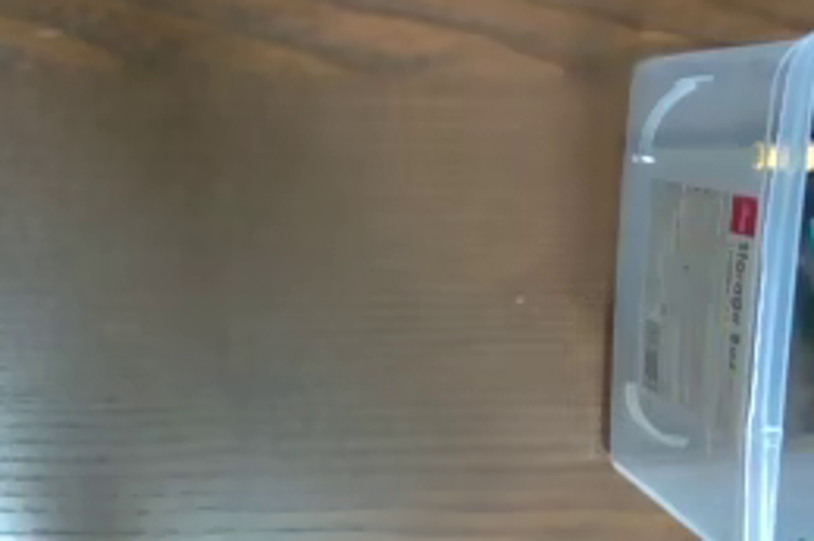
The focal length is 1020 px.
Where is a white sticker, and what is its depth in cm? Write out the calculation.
Location: (690, 336)
Edges: (693, 409), (703, 187)
Span in pixels = √((703 - 693)² + (409 - 187)²) = 222 px
True span ≈ 7.7 cm
Distance = focal length · true span / span in pixels = 1020 · 7.7 / 222 = 35.4 cm
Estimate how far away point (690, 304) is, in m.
0.347
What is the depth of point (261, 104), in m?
0.344
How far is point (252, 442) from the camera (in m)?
0.362
